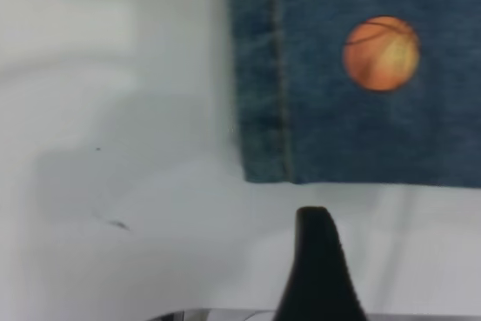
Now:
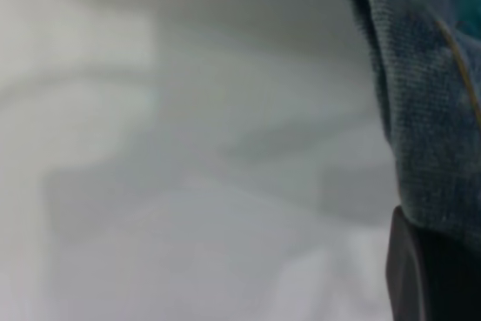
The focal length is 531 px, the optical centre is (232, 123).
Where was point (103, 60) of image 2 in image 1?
out of view
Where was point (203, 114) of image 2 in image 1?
out of view
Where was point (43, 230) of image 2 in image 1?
[44, 107]
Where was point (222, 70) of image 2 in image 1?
out of view
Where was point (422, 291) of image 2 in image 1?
on the gripper
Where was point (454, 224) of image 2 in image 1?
on the gripper
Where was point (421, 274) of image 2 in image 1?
on the gripper
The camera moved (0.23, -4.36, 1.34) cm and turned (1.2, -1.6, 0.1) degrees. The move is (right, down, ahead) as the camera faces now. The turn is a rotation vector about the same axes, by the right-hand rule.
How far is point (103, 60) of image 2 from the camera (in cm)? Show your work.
In image 1: out of view, so can't triangulate
Estimated depth ≈ 19.9 cm
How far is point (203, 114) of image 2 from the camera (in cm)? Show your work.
In image 1: out of view, so can't triangulate
Estimated depth ≈ 20.8 cm
